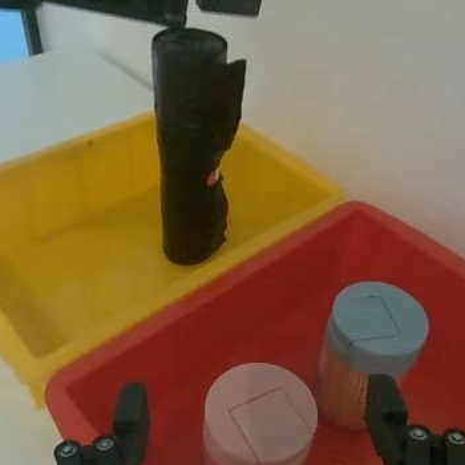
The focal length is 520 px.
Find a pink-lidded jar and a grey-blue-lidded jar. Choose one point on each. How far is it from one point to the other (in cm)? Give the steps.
Pink-lidded jar: pixel (261, 416), depth ≈ 23.1 cm
Grey-blue-lidded jar: pixel (379, 326), depth ≈ 26.9 cm
Difference across the image ≈ 7.2 cm
Depth difference = 26.9 − 23.1 = 3.8 cm
Total distance = √(difference across the image² + depth difference²) = √(7.2² + 3.8²) = 8.1 cm
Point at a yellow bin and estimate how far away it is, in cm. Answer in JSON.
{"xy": [41, 242], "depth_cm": 41.4}
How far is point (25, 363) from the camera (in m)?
0.259
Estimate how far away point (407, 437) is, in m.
0.145
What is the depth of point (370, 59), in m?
0.389
